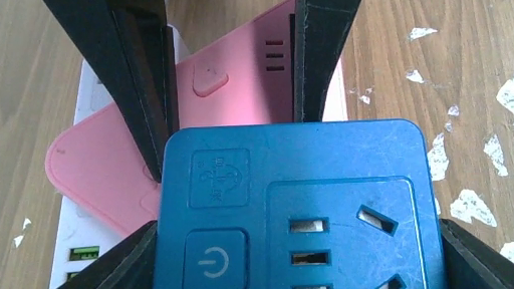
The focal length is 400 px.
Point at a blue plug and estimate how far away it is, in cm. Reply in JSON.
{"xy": [298, 235], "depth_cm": 8.0}
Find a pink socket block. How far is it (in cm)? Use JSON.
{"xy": [234, 82], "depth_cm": 16.8}
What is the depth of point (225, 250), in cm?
7.8
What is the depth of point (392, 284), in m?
0.077
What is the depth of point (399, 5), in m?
0.209
